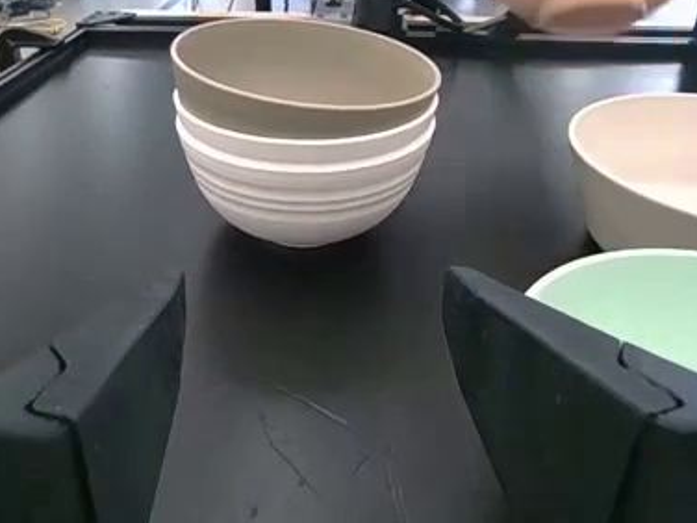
Is the white bowl at pixel (303, 190) inside 10 in of the manipulator's finger tips? True or false?
True.
How far must the jaws travel forward to reach the level of the grey-brown bowl at pixel (303, 75)?
About 12.5 in.
